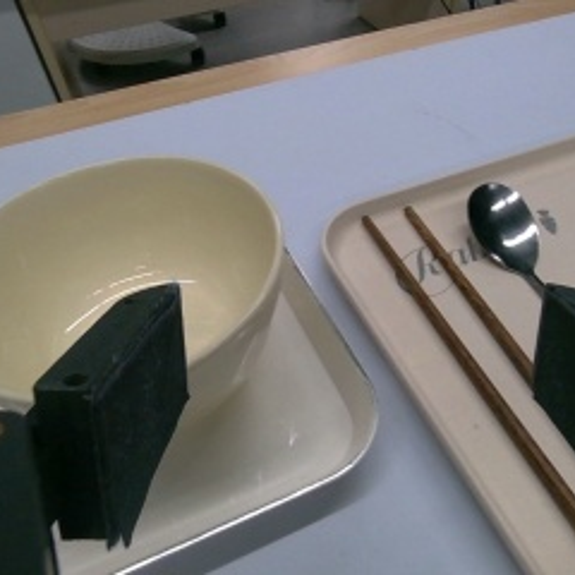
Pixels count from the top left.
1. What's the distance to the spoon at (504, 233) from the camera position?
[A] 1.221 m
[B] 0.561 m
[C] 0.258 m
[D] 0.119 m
C
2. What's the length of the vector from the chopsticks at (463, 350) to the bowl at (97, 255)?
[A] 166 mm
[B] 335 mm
A
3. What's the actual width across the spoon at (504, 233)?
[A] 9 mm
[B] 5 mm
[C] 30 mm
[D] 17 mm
C
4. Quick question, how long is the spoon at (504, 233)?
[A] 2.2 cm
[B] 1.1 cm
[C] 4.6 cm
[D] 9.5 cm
C
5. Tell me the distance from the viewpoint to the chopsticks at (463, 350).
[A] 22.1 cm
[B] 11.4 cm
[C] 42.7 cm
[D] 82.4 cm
A
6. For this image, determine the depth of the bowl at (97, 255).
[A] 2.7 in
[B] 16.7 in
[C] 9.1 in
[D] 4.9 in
C
